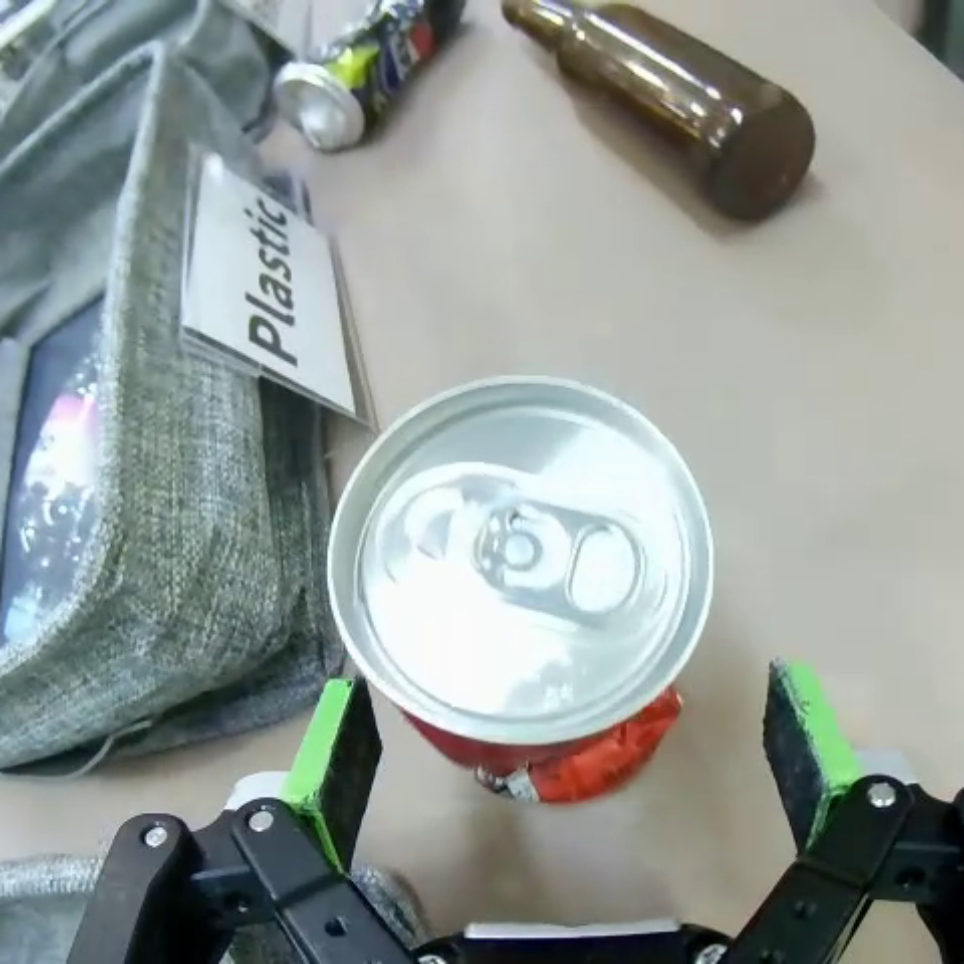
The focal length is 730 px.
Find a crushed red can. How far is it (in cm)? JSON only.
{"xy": [519, 573], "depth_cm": 9.7}
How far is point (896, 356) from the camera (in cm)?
22.1
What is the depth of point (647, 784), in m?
0.188
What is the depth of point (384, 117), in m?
0.354
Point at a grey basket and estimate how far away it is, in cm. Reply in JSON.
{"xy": [189, 633], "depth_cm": 17.2}
